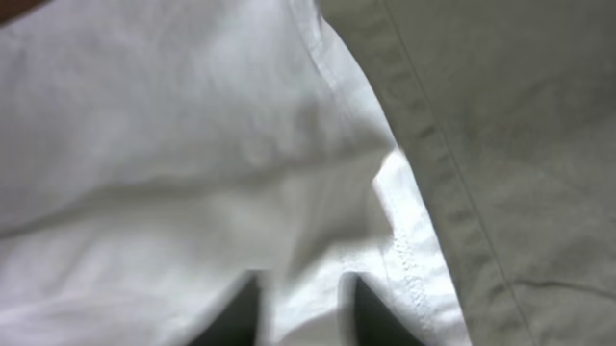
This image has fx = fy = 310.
To center the gripper on the white cloth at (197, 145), go left or right?

left

From the wrist camera, does the grey garment at (491, 71) show up left or right of the gripper?

right

How much farther forward along the gripper's pointing direction is the grey garment at (491, 71) than the fingertips in cm? No need to be exact. Leave out the unit.

8

After a 20 cm push forward along its pointing axis, is the end effector still shy of the white cloth?

Nope

